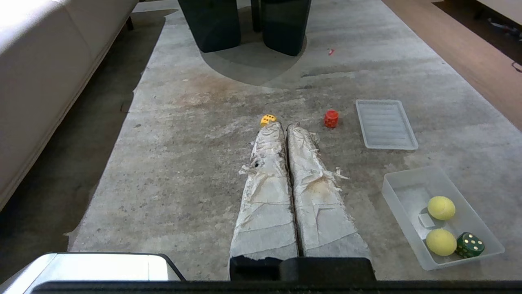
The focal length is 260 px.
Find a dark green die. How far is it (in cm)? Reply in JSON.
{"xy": [470, 244], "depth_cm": 64.4}
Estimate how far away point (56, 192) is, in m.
0.892
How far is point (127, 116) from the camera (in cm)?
113.8
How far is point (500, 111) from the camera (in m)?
1.029
